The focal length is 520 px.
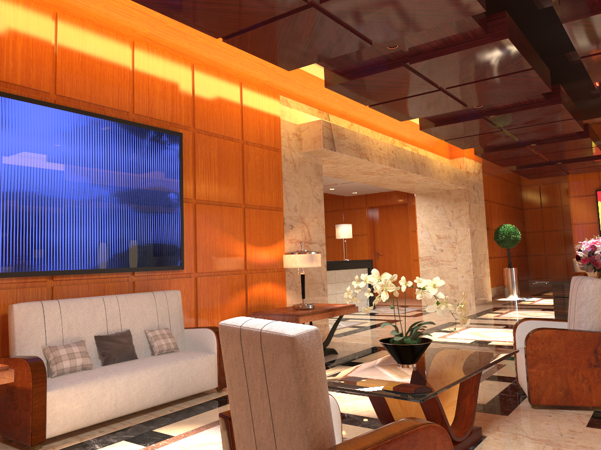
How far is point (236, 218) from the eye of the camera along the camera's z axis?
621cm

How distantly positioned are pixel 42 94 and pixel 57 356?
2.18 meters

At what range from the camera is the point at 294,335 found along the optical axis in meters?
1.65

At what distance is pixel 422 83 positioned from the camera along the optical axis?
20.9 feet

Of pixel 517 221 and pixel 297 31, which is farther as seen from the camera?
pixel 517 221

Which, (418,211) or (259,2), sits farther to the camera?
(418,211)

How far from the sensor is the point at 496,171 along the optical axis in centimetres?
1579

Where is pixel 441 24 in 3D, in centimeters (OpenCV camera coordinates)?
(128, -165, 475)

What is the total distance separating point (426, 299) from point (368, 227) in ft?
10.6

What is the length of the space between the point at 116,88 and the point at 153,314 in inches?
86.0

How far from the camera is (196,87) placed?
588 cm

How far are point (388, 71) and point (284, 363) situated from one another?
4796 millimetres

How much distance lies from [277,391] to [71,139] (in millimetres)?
3581

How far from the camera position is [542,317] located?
941 centimetres

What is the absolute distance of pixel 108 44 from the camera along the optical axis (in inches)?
196

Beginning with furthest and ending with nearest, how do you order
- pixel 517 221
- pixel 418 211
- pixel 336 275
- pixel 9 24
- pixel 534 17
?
1. pixel 517 221
2. pixel 418 211
3. pixel 336 275
4. pixel 534 17
5. pixel 9 24

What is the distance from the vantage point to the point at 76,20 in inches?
186

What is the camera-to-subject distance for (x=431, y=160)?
1062cm

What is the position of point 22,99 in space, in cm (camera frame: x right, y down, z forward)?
(-225, -84, 420)

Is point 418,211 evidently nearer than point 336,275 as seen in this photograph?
No

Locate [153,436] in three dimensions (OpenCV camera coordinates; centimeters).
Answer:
(-102, 162, 362)

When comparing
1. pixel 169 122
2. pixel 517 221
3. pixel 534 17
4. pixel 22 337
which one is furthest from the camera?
pixel 517 221

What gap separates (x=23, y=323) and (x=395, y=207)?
12.3 meters
